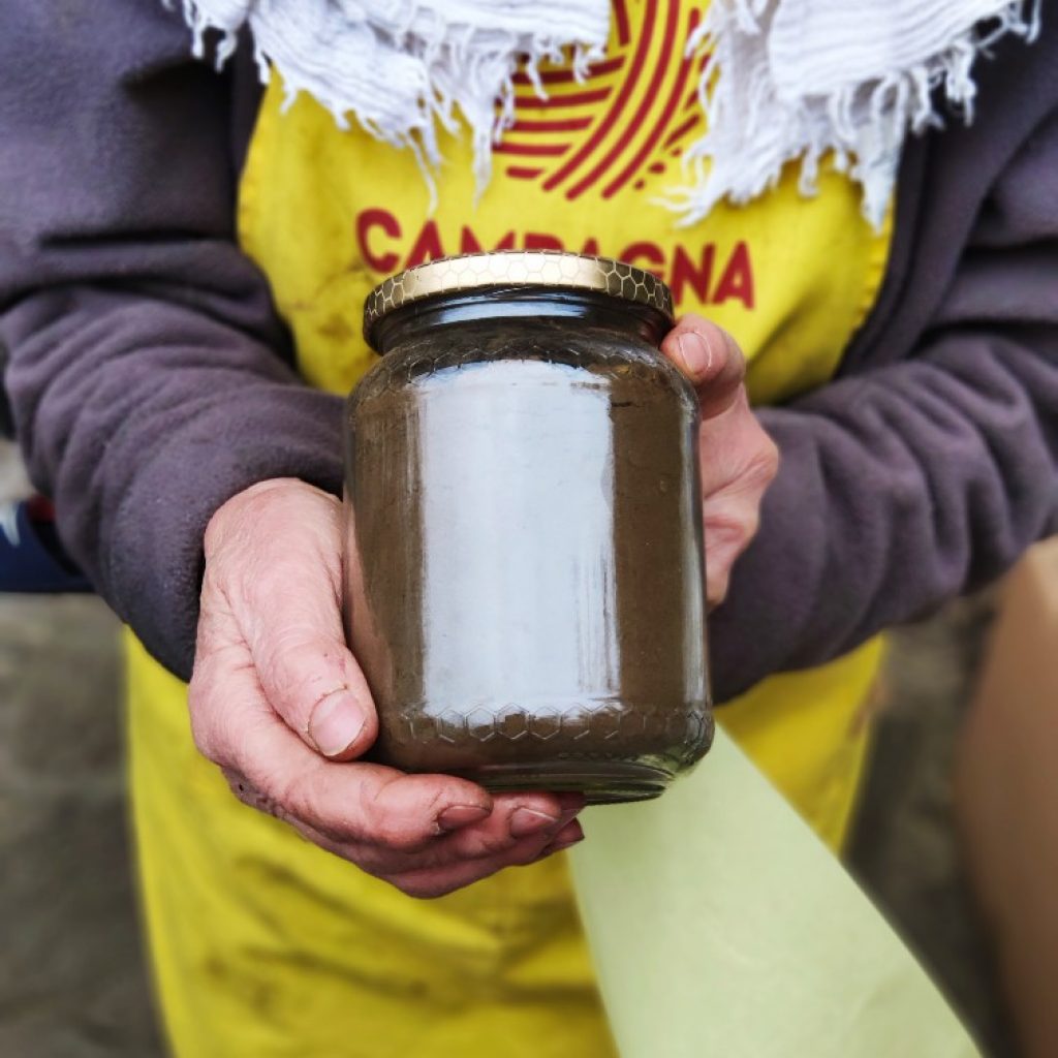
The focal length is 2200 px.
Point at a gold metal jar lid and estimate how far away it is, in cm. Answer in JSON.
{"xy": [517, 275], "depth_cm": 57.2}
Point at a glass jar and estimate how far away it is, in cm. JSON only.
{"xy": [527, 527], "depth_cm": 55.0}
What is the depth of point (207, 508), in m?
0.645
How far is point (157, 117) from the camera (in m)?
0.710
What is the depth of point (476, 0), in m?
0.660
